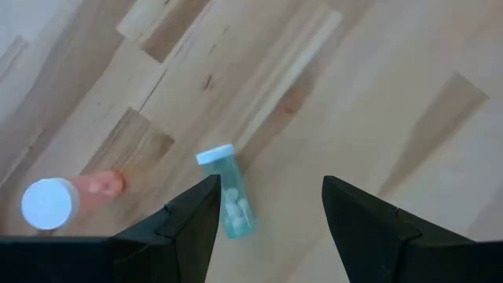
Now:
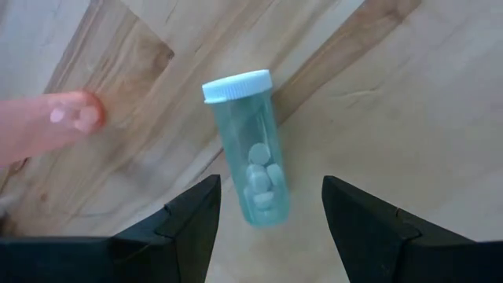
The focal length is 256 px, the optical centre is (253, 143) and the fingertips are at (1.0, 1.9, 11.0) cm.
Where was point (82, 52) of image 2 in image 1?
[112, 146]
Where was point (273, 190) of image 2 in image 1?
[243, 215]
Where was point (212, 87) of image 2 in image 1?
[202, 155]
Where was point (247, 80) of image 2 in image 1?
[222, 150]
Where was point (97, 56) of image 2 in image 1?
[121, 148]
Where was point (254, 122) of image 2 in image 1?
[227, 173]
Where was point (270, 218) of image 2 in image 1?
[244, 234]
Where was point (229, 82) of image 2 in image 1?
[211, 152]
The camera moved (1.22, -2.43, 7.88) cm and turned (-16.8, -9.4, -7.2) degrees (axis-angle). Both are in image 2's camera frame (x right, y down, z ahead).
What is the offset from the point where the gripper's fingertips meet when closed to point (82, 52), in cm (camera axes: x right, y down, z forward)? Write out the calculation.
Same point in image 1: (112, 146)
Lens distortion: small
Corrected for the turn = (112, 146) rotated by (16.8, 9.4, 7.2) degrees = (163, 57)
Disparity in x = 163 - 82 = 81 px
Pixels from centre = 163 - 253 = -90 px
Depth = (focal length · move right - pixels from centre · move ahead) / disparity = (256 · 1.22 - (-90) · 7.88) / 81 = (312.32 - (-709.2)) / 81 = 1021.52 / 81 = 12.6 cm
Right of the camera = (x - centre x) · depth / focal length = (82 - 253) · 12.6 / 256 = -8.4 cm
Down from the camera = (y - centre y) · depth / focal length = (52 - 143) · 12.6 / 256 = -4.5 cm
Offset = (right, down, depth) - fingertips = (-8.4, -4.5, 12.6) - (1.0, 1.9, 11.0) = (-9.4, -6.4, 1.6) cm
Is that point where the fingertips would close? no
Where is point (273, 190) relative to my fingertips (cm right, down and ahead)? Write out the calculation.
Same point in image 1: (243, 215)
Lens distortion: small
Corrected for the turn = (243, 215) rotated by (16.8, 9.4, 7.2) degrees = (281, 139)
Disparity in y = 139 - 190 = -51 px
Pixels from centre = 139 - 143 = -4 px
Depth = (focal length · move down - pixels from centre · move ahead) / disparity = (256 · (-2.43) - (-4) · 7.88) / (-51) = (-622.08 - (-31.52)) / (-51) = -590.56 / (-51) = 11.6 cm
Right of the camera = (x - centre x) · depth / focal length = (273 - 253) · 11.6 / 256 = 0.9 cm
Down from the camera = (y - centre y) · depth / focal length = (190 - 143) · 11.6 / 256 = 2.1 cm
Offset = (right, down, depth) - fingertips = (0.9, 2.1, 11.6) - (1.0, 1.9, 11.0) = (-0.1, 0.2, 0.6) cm
Is that point where the fingertips would close? maybe
